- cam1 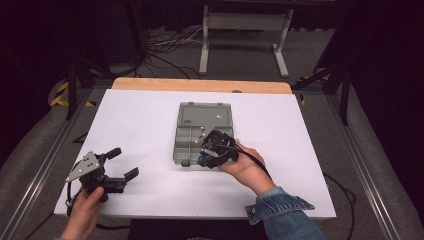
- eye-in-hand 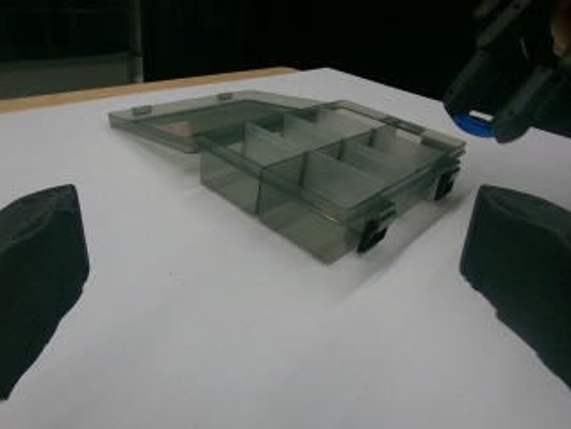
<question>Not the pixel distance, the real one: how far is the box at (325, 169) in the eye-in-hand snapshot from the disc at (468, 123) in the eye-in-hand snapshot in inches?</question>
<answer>Around 3.6 inches, point to point.</answer>
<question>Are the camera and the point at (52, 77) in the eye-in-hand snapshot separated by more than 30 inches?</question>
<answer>Yes</answer>
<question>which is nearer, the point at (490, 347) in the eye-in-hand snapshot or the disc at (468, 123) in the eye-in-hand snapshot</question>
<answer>The point at (490, 347) in the eye-in-hand snapshot, it seems.</answer>
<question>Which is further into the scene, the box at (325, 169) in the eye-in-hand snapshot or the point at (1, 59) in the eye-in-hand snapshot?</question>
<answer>The point at (1, 59) in the eye-in-hand snapshot is farther.</answer>
